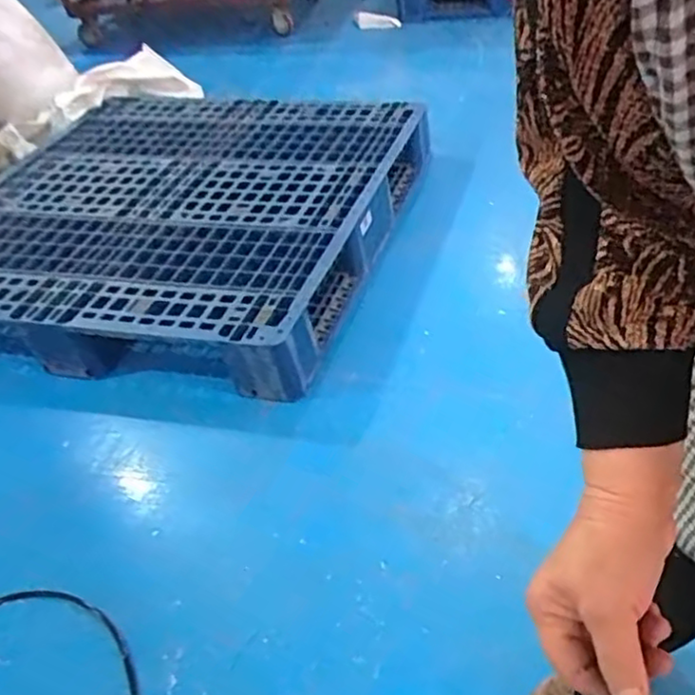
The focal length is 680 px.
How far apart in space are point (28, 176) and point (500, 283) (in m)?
1.287

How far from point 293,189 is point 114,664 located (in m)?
1.112

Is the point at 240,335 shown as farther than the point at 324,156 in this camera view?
No

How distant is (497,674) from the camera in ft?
2.934

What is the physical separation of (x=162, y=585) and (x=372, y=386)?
52.6cm

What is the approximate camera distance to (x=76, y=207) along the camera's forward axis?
1.812m

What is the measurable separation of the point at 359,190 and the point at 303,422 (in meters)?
0.638

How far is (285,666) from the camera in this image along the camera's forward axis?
3.174 feet

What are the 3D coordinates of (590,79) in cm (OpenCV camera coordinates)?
(9.7, -10.6, 26.7)

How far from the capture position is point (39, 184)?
1.928m

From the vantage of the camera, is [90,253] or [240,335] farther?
[90,253]

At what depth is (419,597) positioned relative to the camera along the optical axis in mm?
1005

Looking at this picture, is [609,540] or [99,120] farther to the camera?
[99,120]

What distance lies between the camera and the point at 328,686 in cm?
92.4

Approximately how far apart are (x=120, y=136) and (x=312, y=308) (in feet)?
3.122

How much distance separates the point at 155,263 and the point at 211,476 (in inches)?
20.98

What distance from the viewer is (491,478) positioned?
1.185m

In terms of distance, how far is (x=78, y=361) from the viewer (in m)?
1.470

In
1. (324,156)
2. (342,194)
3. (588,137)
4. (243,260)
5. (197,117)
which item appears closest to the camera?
(588,137)

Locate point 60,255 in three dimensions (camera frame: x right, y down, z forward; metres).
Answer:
(-0.627, -0.197, 1.632)

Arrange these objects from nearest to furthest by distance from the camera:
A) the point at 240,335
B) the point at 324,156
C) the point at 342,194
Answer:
the point at 240,335, the point at 342,194, the point at 324,156

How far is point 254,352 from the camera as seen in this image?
50.26 inches

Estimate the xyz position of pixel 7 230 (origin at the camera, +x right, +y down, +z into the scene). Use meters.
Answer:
(-0.782, -0.266, 1.738)
